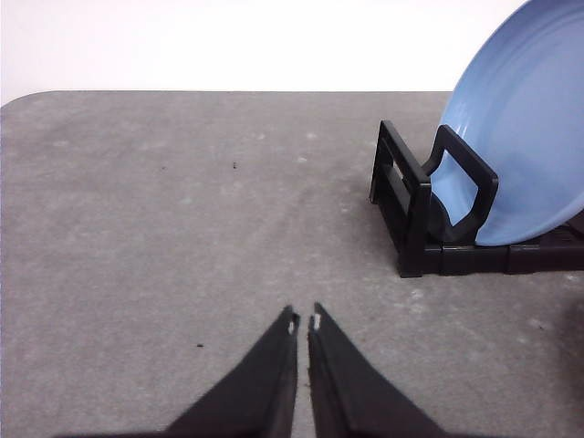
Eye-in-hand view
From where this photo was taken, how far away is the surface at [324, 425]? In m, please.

0.090m

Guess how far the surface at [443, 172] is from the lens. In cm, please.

38.3cm

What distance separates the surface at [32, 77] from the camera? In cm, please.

67.2cm

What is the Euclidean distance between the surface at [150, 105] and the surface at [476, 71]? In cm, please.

46.3cm

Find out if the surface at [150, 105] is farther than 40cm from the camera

yes

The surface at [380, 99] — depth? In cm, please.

67.7cm

